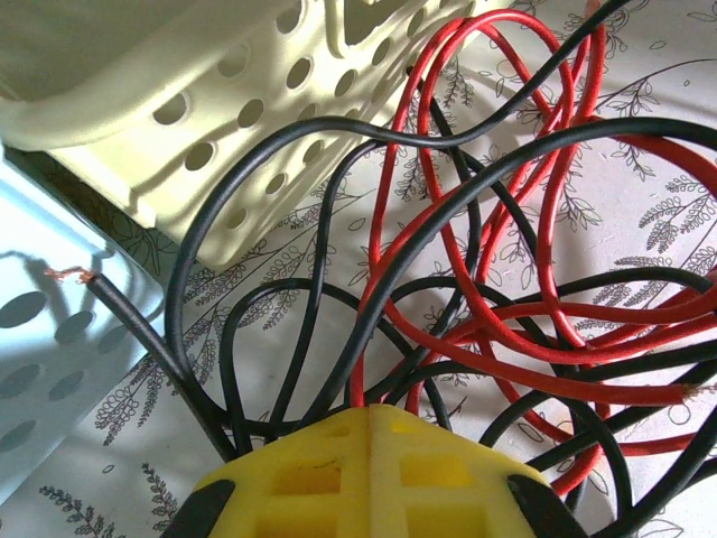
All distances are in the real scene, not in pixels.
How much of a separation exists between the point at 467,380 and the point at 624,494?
45 millimetres

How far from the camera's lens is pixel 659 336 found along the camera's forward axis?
9.5 centimetres

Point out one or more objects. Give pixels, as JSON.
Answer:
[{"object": "pale perforated basket", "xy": [102, 67]}]

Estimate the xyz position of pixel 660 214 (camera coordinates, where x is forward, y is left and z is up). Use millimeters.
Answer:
(142, -98, 18)

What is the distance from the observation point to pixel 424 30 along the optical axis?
0.13 meters

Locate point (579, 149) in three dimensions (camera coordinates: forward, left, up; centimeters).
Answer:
(15.1, -7.6, 4.2)

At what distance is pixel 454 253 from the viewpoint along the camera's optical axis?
11.1cm

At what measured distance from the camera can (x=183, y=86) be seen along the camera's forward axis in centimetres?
6.2

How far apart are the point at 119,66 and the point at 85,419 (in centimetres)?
10.7

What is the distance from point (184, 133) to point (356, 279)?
70 millimetres

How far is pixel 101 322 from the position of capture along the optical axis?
9.9 centimetres

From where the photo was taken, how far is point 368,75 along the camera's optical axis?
0.12 m

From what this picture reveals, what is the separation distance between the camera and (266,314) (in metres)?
0.14

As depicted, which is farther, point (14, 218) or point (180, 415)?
point (180, 415)

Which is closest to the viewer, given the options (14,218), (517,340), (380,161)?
(14,218)

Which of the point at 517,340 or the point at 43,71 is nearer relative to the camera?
the point at 517,340

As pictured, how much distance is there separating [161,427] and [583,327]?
0.415ft

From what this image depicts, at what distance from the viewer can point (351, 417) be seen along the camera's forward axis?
0.277ft
